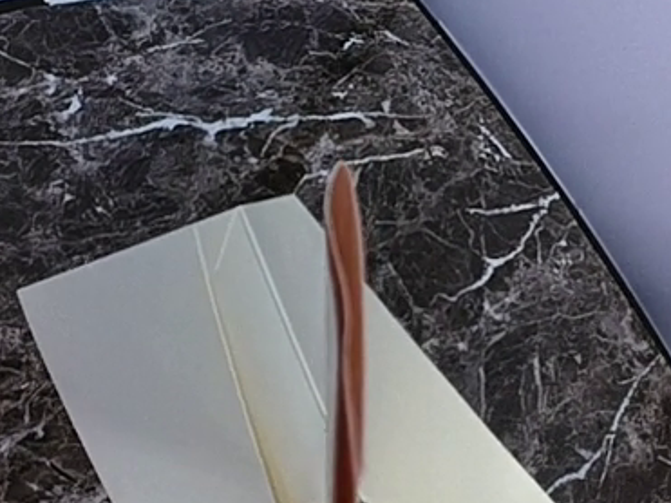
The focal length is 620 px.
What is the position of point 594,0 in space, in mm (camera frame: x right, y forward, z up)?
(247, 519, 232)

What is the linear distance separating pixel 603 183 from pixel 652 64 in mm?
133

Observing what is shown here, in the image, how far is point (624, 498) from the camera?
41.4 cm

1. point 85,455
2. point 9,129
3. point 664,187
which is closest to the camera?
point 85,455

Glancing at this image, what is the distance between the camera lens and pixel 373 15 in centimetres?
55.4

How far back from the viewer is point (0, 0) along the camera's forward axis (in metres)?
0.412

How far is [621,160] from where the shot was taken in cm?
55.6

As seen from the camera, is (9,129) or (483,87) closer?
(9,129)

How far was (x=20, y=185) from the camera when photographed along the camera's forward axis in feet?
1.118

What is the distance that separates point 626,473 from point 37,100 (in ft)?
1.653

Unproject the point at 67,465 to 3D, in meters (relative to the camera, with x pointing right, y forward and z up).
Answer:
(-0.135, 0.285, -0.111)

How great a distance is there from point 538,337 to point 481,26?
360mm

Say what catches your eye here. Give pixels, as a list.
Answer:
- letter [342, 306]
- envelope [214, 397]

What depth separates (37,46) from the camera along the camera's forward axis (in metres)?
0.388

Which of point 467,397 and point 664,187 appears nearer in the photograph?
point 467,397

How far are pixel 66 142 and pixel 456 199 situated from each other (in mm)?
292

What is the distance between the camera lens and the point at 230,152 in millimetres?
415

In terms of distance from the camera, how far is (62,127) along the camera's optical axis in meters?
0.371
